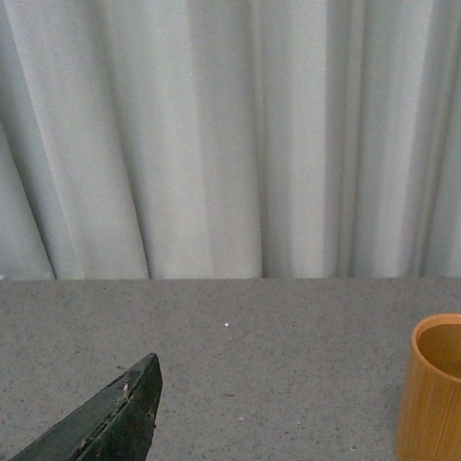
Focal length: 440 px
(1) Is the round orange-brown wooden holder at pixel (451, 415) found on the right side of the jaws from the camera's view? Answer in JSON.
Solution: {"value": true}
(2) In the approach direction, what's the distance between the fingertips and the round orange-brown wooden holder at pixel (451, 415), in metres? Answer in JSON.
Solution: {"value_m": 0.149}
